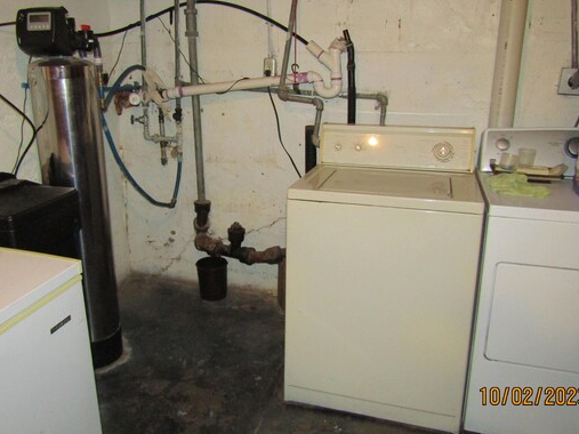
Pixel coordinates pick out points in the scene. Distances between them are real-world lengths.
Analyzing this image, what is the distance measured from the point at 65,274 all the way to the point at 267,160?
1.50 meters

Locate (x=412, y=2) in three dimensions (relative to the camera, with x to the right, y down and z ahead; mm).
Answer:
(580, -1009, 2045)

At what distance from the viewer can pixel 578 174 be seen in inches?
62.5

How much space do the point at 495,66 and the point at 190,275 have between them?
6.74 feet

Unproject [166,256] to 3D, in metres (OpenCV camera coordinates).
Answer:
(-0.79, 0.25, 2.77)

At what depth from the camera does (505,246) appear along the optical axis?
1455 mm

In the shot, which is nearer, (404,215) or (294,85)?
(404,215)

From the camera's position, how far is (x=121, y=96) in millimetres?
2482

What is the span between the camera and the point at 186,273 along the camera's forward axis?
9.12 feet

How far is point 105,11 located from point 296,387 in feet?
7.17

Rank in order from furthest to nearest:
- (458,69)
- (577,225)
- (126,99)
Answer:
(126,99)
(458,69)
(577,225)

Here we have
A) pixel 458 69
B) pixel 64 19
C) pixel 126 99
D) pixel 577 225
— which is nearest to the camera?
pixel 577 225

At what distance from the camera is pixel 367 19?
2114 millimetres

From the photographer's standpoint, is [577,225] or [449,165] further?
[449,165]

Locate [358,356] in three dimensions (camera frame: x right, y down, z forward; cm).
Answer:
(26, 53, 168)

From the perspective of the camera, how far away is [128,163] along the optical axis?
263 cm

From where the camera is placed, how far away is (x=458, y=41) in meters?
2.05

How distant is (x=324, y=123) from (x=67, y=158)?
112 cm

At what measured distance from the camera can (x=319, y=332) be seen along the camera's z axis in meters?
1.70

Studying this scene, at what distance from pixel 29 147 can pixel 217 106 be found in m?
0.97

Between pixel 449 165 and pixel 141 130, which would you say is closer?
pixel 449 165

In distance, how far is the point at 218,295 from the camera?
2.57m

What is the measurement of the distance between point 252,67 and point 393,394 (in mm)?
1689
